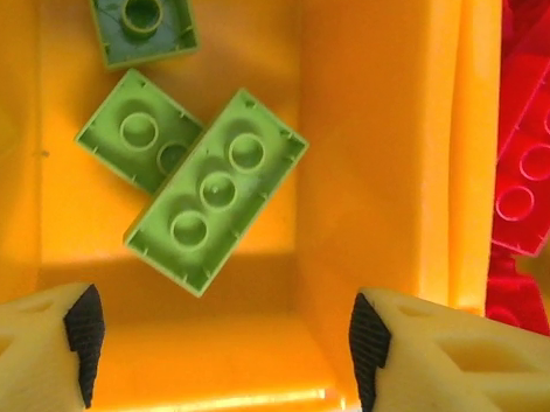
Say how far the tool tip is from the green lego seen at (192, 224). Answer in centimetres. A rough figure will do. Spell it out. Six centimetres
